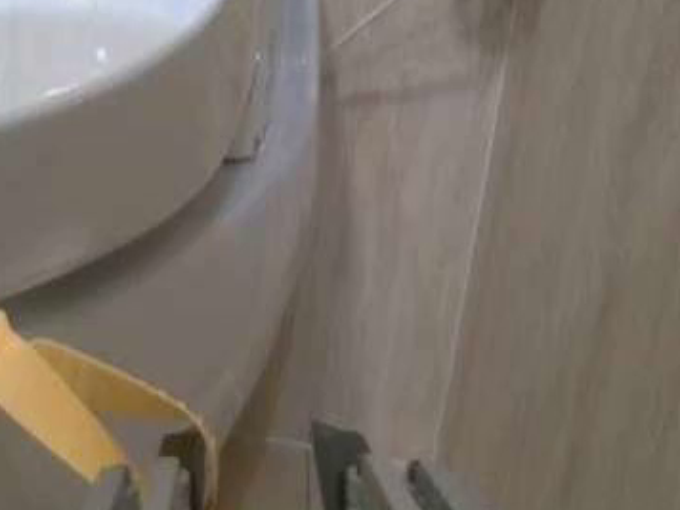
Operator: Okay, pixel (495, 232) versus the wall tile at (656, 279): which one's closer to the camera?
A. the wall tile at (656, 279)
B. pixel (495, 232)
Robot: A
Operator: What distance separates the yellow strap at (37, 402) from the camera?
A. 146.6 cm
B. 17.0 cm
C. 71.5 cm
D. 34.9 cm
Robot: B
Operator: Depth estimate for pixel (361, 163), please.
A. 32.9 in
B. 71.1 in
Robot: A
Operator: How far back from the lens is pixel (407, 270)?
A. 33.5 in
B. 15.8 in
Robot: A
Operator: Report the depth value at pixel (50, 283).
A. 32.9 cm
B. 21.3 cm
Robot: B
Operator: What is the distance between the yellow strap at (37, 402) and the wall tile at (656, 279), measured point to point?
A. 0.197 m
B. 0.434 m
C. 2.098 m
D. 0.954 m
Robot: B
